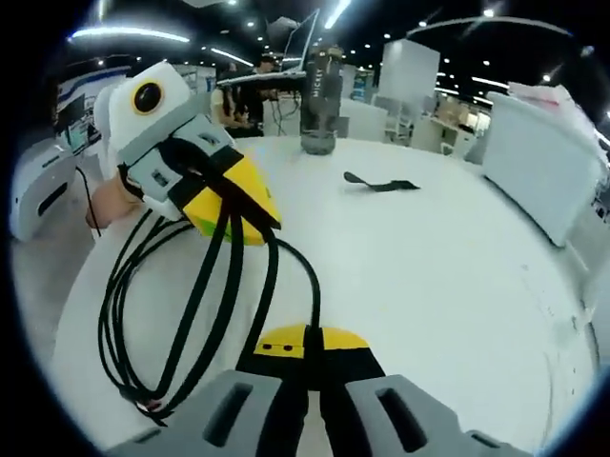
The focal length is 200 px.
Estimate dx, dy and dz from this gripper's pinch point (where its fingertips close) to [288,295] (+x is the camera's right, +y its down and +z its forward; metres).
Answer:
(-0.034, -0.006, 0.014)

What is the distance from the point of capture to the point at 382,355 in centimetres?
10.9

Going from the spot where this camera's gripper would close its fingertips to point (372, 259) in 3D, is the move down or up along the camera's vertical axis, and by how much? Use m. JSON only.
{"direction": "up", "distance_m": 0.028}

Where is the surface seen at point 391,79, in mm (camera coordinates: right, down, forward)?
(1624, -3360, 3390)

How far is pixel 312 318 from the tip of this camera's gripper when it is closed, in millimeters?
17

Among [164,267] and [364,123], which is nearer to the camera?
[164,267]

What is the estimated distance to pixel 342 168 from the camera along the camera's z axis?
13.21 inches

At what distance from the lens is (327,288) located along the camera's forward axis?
0.491 feet

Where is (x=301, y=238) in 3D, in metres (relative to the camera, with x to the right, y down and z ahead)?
(-0.016, 0.009, 0.191)

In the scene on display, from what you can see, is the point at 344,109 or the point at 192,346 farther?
the point at 344,109

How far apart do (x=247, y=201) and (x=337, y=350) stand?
9.0 centimetres

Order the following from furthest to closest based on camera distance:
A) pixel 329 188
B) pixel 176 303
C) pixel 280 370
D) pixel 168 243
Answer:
pixel 329 188
pixel 168 243
pixel 176 303
pixel 280 370

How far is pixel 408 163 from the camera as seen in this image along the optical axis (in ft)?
1.352

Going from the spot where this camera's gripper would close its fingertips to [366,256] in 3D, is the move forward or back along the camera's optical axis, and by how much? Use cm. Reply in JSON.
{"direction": "forward", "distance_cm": 5.2}

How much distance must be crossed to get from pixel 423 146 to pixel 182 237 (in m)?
3.799

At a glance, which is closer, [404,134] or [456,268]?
[456,268]

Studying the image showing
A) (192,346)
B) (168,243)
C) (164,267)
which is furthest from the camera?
(168,243)

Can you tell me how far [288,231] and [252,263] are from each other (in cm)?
5.1

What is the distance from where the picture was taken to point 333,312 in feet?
0.439

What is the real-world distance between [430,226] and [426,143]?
3603mm

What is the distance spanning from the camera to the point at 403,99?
3501mm

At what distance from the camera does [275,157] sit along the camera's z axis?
360 mm

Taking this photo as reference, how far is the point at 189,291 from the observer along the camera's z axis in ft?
0.428

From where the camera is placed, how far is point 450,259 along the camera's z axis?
18.3 centimetres

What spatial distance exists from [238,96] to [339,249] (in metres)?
2.011

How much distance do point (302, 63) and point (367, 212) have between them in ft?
1.746

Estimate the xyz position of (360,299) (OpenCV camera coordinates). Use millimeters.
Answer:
(32, 53, 144)
